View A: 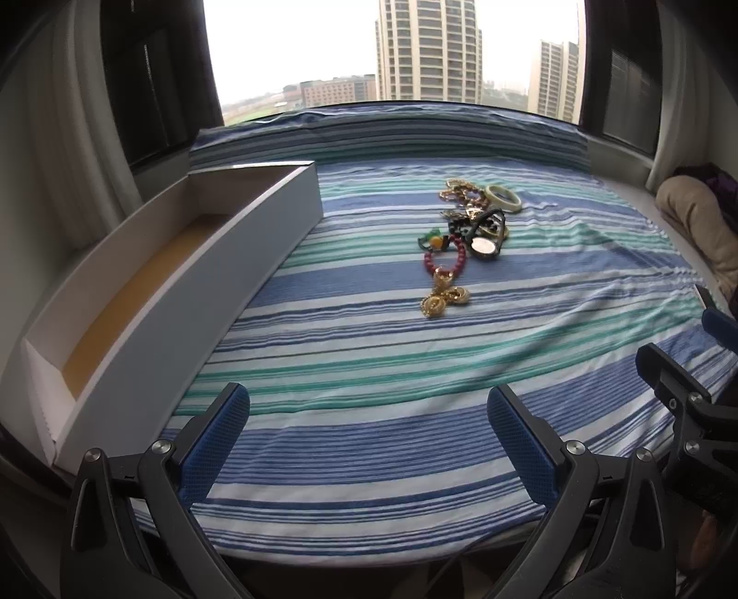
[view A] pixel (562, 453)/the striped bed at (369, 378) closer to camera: pixel (562, 453)
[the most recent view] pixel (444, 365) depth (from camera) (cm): 25.7
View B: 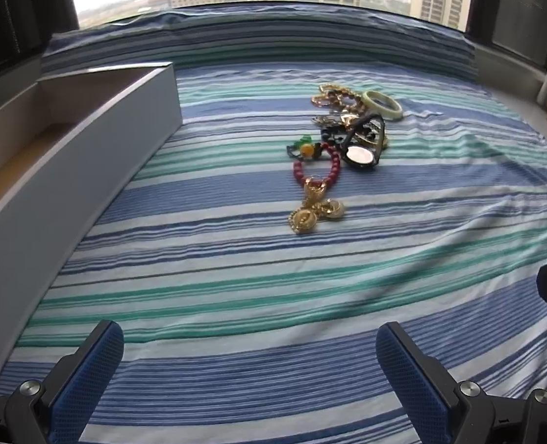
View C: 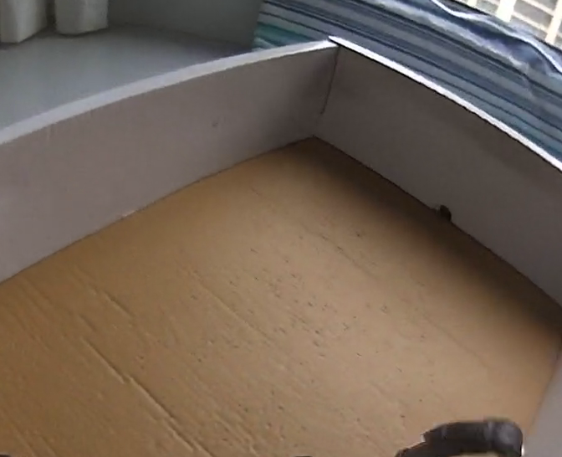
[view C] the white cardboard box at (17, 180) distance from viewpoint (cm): 25.0
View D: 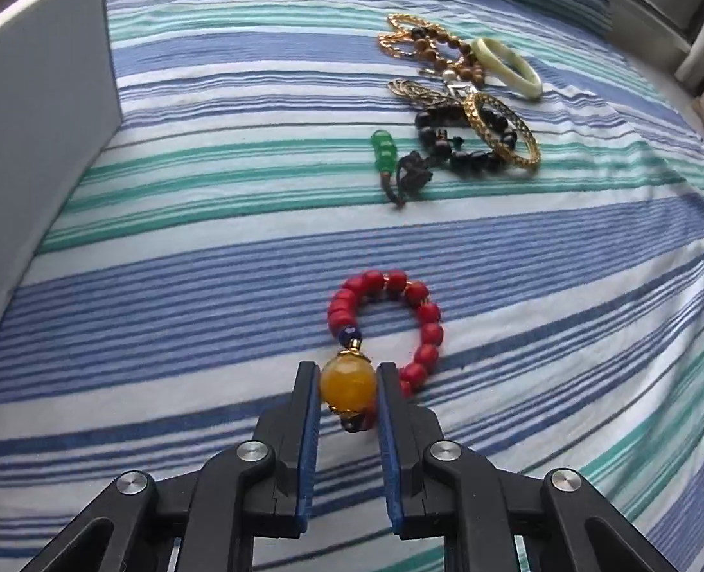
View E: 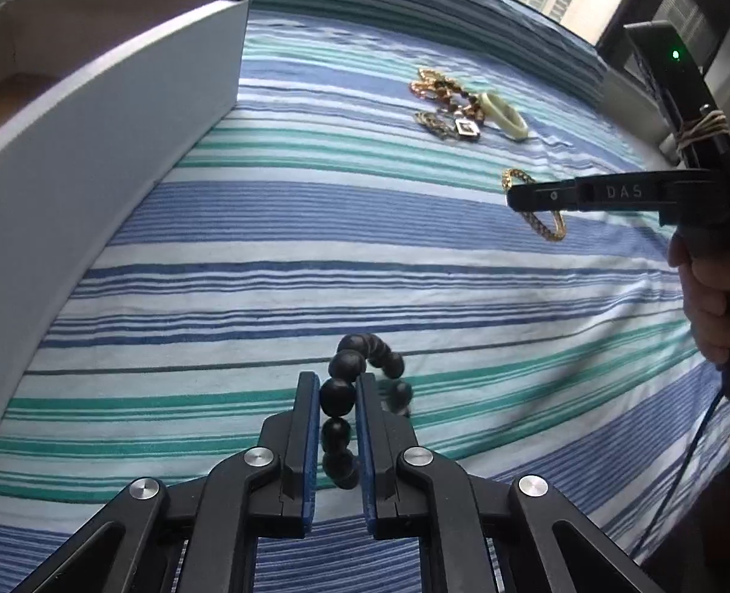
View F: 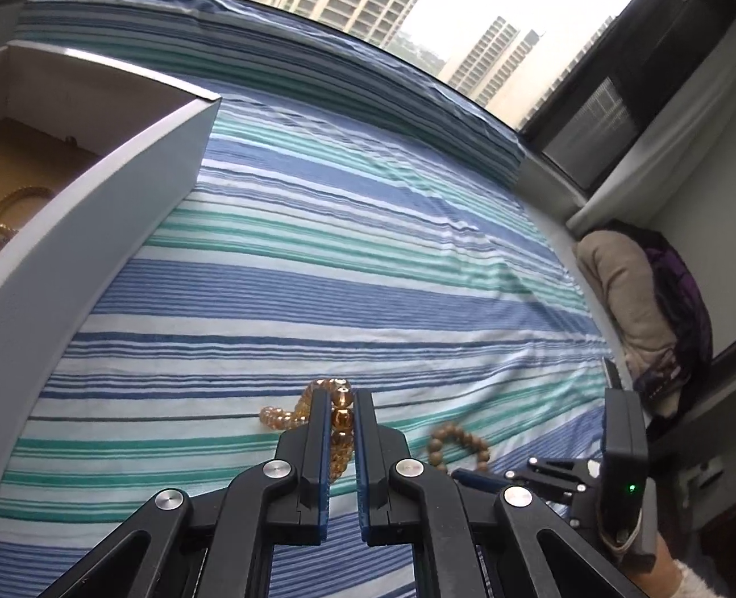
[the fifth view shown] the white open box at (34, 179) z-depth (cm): 9.8
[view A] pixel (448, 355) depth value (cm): 26.5
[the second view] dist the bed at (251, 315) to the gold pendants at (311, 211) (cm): 12.1
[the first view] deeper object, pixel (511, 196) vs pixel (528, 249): pixel (511, 196)
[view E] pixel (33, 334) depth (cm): 12.6
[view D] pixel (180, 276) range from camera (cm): 15.3
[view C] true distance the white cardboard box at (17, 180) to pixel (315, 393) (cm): 19.7
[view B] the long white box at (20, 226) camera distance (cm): 18.6
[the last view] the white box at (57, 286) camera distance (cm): 12.9
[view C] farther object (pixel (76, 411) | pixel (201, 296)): pixel (201, 296)
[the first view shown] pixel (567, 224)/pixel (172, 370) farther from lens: pixel (567, 224)
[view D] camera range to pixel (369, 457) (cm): 13.5
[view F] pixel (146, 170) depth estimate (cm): 18.3
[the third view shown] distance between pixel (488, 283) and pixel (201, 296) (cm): 23.3
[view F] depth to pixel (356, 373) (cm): 27.9
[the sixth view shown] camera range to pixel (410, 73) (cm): 63.0
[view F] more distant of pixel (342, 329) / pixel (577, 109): pixel (577, 109)
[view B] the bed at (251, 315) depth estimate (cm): 22.7
